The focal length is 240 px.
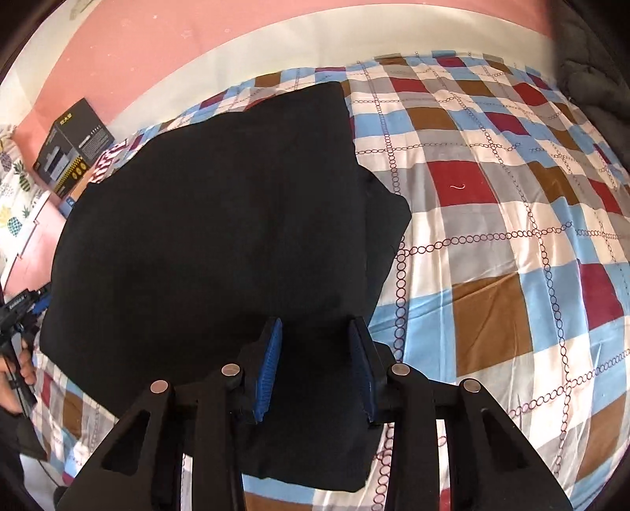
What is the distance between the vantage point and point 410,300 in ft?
0.531

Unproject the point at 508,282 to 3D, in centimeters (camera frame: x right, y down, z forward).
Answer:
(15.5, 1.5, 14.8)

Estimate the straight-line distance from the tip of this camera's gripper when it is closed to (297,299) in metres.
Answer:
0.020

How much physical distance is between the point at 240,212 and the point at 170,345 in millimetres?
103

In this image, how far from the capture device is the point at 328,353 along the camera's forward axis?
118mm

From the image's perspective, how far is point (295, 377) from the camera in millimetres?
118

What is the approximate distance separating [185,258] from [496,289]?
0.233m

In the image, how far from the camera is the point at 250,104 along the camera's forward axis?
41.0 cm

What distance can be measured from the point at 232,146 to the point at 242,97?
0.382 meters

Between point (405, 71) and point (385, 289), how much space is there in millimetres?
491

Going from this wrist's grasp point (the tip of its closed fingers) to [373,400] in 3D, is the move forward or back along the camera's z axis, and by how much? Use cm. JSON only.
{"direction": "back", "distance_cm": 6.1}

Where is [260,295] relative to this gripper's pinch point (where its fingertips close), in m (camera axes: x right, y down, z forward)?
(-0.032, -0.018, 0.008)

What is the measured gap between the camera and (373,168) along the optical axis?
244mm

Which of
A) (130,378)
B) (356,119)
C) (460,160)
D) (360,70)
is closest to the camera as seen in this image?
(130,378)

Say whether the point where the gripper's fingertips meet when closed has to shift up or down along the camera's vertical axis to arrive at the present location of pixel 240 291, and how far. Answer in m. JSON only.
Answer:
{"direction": "up", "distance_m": 0.020}

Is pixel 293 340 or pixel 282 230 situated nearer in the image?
pixel 293 340

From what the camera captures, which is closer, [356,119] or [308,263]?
[308,263]

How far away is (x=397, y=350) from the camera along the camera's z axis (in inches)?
5.76

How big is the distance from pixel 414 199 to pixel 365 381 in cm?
18.3

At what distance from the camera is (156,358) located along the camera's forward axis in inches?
5.05

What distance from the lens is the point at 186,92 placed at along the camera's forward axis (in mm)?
497

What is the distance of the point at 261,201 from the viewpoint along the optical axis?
6.37 inches

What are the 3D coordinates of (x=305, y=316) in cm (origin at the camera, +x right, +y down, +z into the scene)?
(-0.4, 2.8, 12.9)

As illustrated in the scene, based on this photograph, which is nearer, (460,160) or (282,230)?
(282,230)

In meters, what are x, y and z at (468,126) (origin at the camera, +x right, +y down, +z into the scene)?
(0.223, -0.198, 0.254)

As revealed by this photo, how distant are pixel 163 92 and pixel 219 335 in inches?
30.24

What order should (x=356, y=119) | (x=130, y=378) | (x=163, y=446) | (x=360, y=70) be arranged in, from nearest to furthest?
(x=163, y=446)
(x=130, y=378)
(x=356, y=119)
(x=360, y=70)
